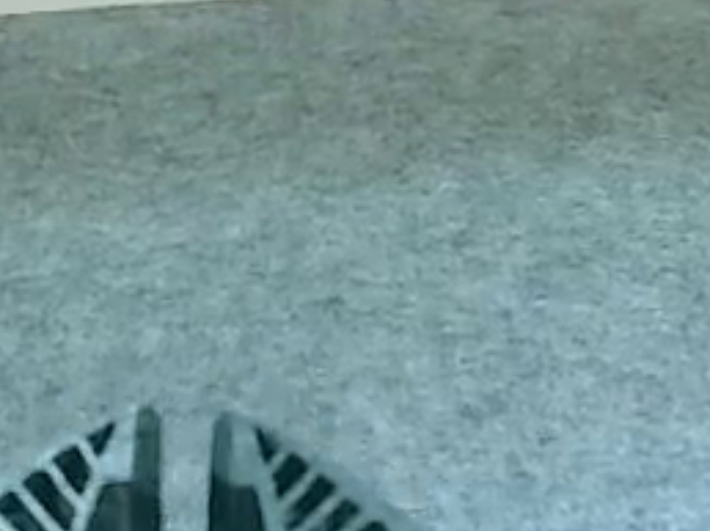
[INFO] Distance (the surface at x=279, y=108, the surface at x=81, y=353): 11.8 centimetres
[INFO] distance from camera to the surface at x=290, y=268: 33.4 centimetres
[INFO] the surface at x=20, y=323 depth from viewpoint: 31.5 centimetres
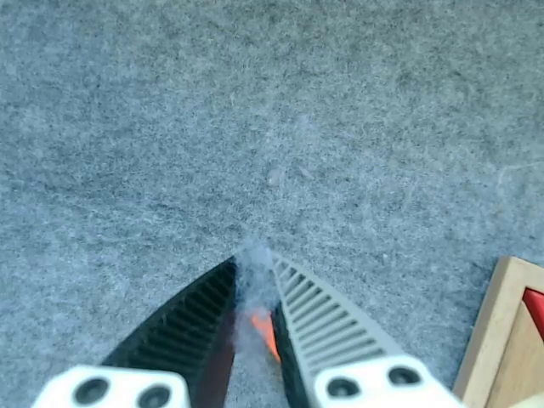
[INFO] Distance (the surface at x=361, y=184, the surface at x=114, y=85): 11.6 centimetres
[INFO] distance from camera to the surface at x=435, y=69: 17.1 centimetres
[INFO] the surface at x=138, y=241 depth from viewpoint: 16.3 centimetres
